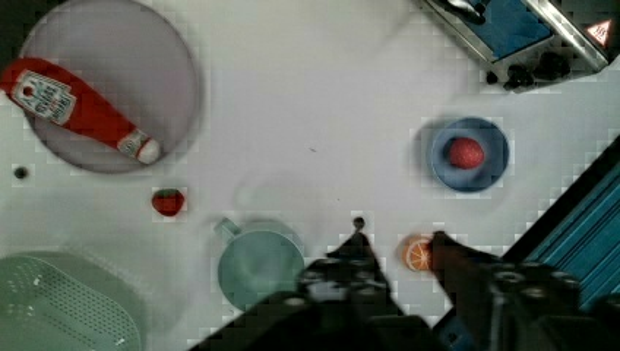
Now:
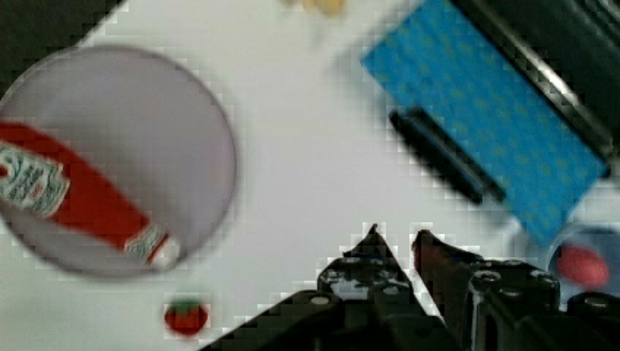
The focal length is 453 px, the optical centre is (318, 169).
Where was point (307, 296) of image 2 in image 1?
on the gripper
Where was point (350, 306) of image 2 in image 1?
on the gripper
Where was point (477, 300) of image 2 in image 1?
on the gripper
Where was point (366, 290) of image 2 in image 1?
on the gripper
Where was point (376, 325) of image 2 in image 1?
on the gripper
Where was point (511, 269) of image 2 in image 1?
on the gripper
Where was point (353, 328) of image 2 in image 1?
on the gripper
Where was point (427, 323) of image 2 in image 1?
on the gripper
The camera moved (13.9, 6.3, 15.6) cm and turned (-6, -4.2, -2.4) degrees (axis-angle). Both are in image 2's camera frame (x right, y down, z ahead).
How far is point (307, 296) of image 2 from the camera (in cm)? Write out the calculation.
In image 1: it moves with the camera, so can't triangulate
Estimated depth ~ 11.3 cm
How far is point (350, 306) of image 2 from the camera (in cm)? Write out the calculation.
In image 1: it moves with the camera, so can't triangulate
Estimated depth ~ 10.9 cm
